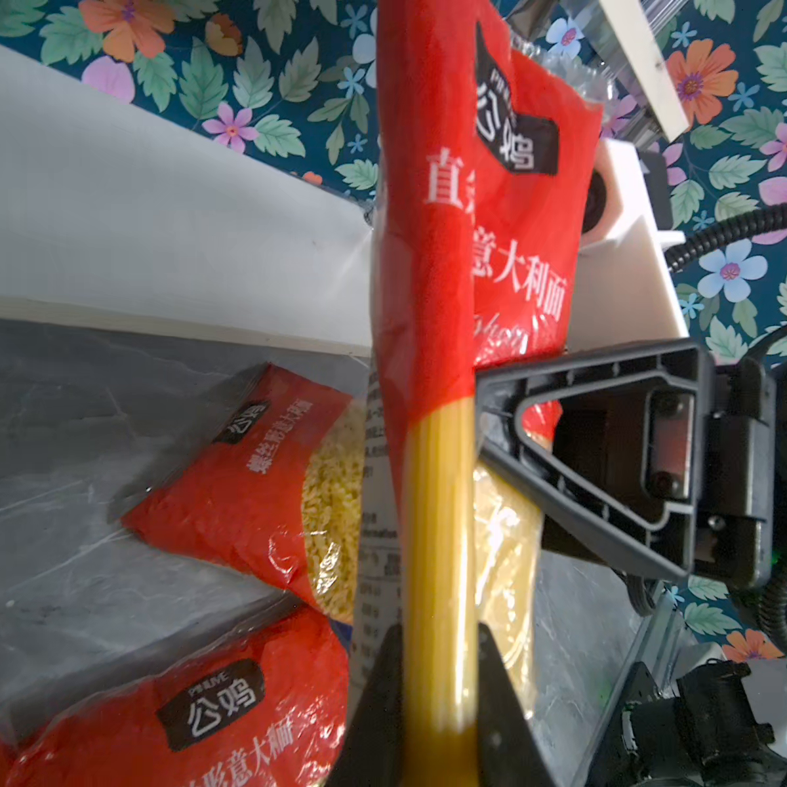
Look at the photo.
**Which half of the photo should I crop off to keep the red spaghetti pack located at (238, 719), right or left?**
right

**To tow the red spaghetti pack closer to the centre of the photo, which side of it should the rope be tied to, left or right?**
right

